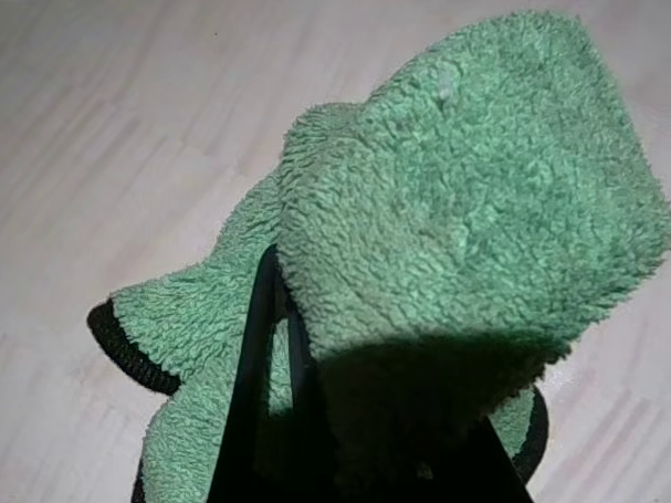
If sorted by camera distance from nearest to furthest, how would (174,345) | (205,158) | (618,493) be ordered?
(174,345), (618,493), (205,158)

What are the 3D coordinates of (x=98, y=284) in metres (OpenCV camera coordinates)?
(-0.123, 0.017, 0.360)

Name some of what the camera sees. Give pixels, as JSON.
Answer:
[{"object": "green terry cloth", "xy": [458, 211]}]

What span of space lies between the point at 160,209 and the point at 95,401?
104 mm

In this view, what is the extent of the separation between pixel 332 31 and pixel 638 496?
27.7cm

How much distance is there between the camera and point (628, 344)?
338 mm

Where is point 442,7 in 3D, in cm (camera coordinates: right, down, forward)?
(5.7, -13.2, 39.8)

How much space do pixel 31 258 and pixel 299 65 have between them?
176mm

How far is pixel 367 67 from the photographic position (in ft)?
1.277

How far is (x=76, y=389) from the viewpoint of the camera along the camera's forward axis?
1.130ft

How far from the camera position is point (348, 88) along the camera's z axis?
387mm

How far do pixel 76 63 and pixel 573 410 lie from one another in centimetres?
31.9

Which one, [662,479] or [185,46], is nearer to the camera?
[662,479]

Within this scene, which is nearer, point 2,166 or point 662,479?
point 662,479

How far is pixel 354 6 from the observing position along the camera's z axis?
1.317 ft

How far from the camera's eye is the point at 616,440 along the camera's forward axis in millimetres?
325

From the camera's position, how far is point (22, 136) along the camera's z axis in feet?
1.272

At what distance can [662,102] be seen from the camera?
0.374m
